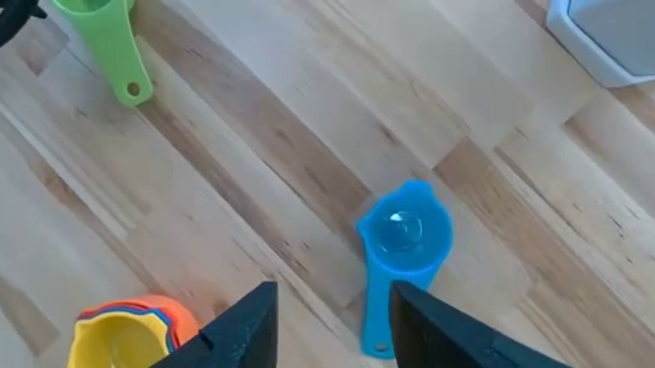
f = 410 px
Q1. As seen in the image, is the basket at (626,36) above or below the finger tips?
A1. above

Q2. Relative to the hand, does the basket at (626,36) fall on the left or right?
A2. right

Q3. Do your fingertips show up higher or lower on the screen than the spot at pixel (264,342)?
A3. higher

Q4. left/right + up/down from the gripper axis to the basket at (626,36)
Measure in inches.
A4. right 7.7, up 3.1

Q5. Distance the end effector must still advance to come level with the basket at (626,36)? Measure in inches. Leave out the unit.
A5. 7.4

